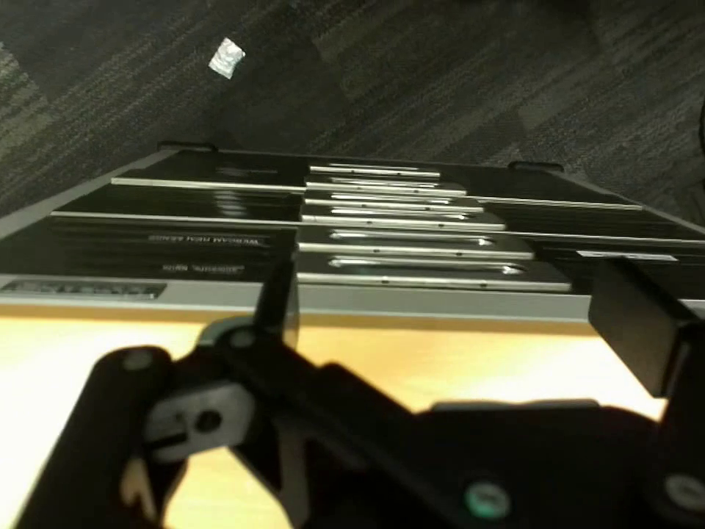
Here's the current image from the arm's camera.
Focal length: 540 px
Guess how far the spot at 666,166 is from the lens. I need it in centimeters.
Relative to the camera, the spot at 666,166 sits at a depth of 113.0 cm.
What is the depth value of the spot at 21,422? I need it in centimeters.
Looking through the camera, the spot at 21,422 is about 31.5 cm away.
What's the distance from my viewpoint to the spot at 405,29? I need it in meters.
The spot at 405,29 lies at roughly 1.032 m from the camera.
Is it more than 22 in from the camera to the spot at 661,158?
yes
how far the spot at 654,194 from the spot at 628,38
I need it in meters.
As the crow flies, the spot at 654,194 to the spot at 628,38 is 0.332 m.
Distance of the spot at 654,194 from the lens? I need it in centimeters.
The spot at 654,194 appears at a camera distance of 114.8 cm.
